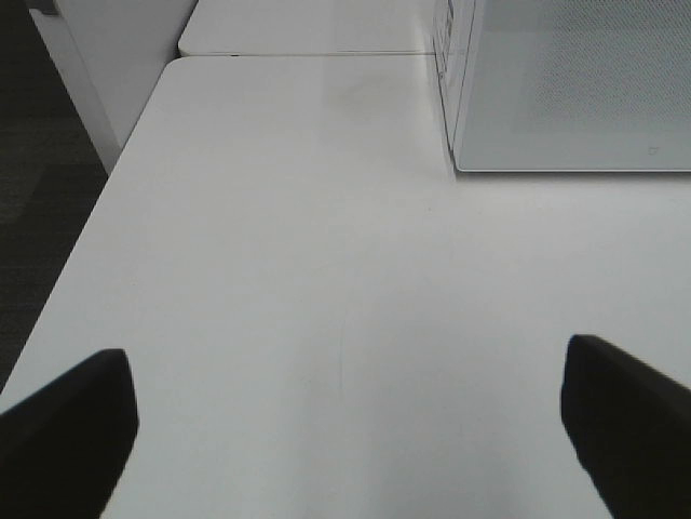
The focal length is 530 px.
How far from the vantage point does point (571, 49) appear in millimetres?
431

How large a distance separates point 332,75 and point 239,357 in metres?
0.41

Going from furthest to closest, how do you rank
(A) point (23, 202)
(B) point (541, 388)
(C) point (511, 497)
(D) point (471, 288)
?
(A) point (23, 202) → (D) point (471, 288) → (B) point (541, 388) → (C) point (511, 497)

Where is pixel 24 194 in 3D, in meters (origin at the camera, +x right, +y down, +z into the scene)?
(-0.956, -0.125, 1.611)

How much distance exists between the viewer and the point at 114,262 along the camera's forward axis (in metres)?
0.47

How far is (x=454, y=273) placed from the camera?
455 mm

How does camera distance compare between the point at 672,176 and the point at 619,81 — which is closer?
the point at 619,81

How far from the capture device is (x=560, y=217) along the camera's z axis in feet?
1.63

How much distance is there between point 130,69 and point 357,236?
334 mm

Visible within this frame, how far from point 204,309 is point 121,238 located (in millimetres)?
121

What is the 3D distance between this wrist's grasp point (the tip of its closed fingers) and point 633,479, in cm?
5.9

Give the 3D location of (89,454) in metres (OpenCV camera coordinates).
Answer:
(-0.048, 0.041, 0.101)

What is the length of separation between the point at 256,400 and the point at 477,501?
15.9cm

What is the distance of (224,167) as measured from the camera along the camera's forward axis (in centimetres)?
55.9

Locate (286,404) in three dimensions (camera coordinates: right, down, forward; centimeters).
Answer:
(-4.0, 11.9, 37.7)

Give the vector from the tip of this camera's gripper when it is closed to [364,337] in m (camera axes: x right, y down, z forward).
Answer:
(0.016, 0.047, 0.292)

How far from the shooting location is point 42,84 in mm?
2027

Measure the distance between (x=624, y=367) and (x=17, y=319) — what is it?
1474 mm

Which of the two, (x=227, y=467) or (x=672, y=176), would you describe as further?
(x=672, y=176)

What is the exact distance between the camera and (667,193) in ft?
1.69

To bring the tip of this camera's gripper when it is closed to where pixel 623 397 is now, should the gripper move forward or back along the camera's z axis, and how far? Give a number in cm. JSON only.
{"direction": "back", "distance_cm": 2.3}

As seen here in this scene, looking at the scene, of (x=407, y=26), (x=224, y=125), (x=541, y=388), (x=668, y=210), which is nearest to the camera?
(x=541, y=388)

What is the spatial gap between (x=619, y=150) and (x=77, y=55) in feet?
1.70

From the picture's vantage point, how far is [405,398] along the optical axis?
0.38 metres

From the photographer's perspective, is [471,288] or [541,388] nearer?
[541,388]

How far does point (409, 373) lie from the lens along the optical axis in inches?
15.42

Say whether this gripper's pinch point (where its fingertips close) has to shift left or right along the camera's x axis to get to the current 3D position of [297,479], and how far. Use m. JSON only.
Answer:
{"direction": "left", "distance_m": 0.029}
